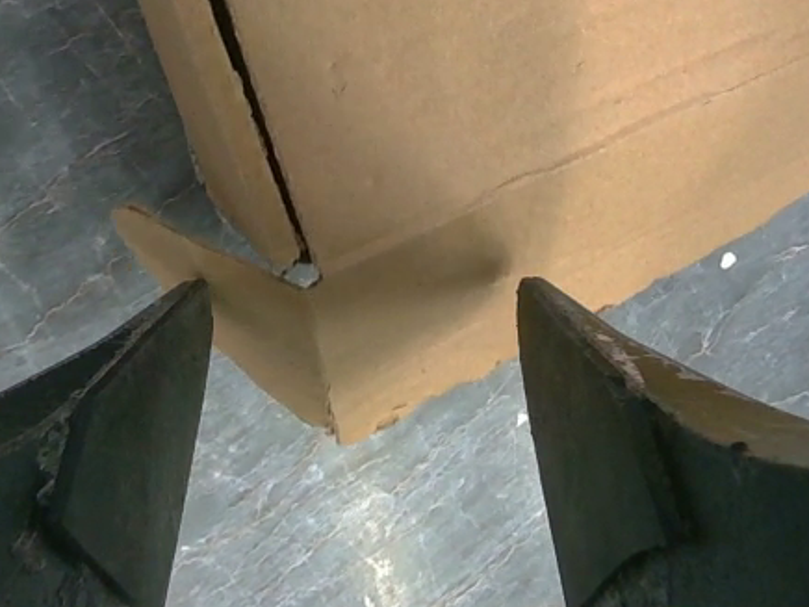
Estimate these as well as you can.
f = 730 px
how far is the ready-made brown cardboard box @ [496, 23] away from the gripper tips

2.4 inches

